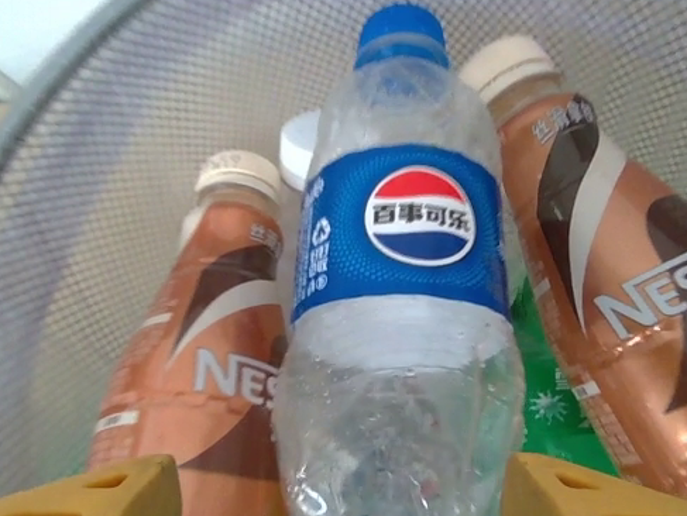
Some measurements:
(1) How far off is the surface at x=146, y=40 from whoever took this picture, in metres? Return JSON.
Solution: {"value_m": 0.172}
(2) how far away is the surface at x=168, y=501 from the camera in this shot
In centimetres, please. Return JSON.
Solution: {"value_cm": 8.7}
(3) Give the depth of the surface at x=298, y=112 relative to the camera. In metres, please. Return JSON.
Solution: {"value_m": 0.216}
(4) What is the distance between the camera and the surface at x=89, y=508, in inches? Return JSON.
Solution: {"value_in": 2.8}
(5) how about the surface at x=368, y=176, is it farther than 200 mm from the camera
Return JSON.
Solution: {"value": false}
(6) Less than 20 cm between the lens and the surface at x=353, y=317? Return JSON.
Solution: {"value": true}
